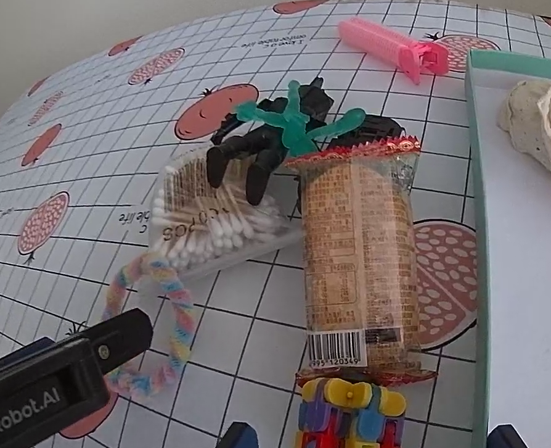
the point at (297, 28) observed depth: 14.0 in
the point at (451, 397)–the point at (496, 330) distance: 1.4 in
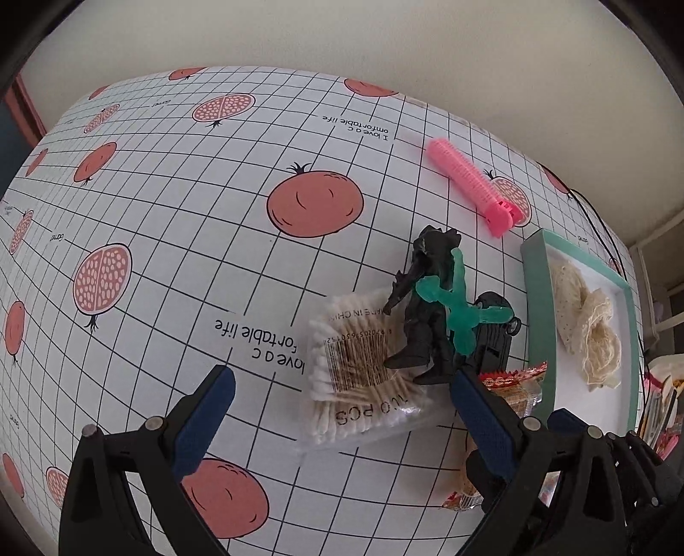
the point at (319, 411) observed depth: 4.5 in
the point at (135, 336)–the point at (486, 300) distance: 9.1 in
